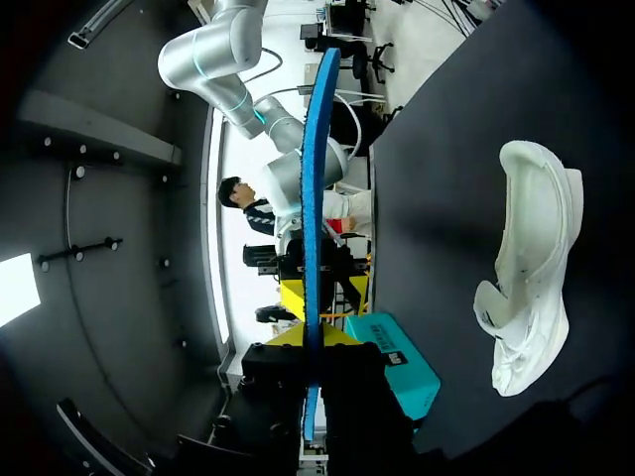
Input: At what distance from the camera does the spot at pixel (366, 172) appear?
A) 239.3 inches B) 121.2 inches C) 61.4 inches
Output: B
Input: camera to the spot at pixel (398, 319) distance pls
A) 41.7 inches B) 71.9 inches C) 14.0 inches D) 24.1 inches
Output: D
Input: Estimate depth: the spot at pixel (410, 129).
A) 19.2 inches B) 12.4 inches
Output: A
